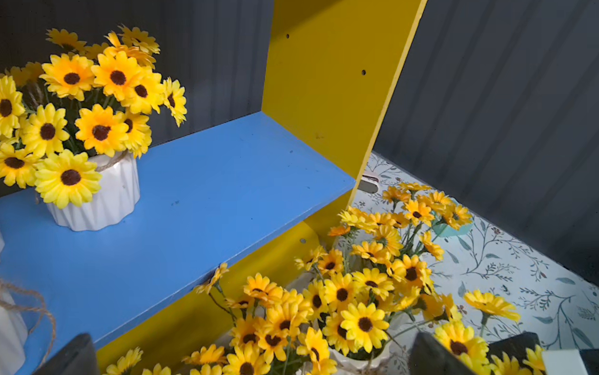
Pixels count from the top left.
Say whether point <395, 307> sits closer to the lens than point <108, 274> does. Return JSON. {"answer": false}
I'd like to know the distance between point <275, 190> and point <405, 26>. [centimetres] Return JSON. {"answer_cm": 21.5}
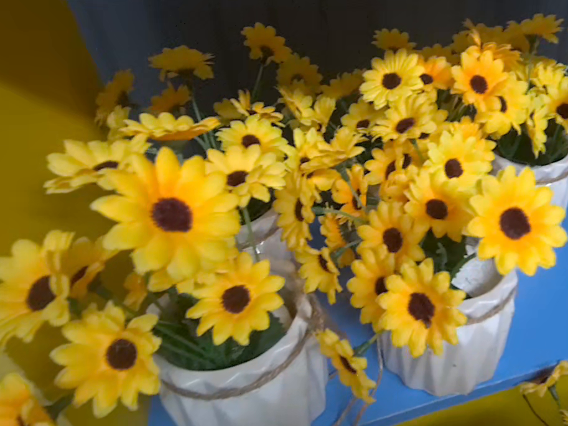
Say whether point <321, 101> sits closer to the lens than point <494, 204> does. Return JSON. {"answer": false}
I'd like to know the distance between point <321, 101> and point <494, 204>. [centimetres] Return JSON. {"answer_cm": 19.1}
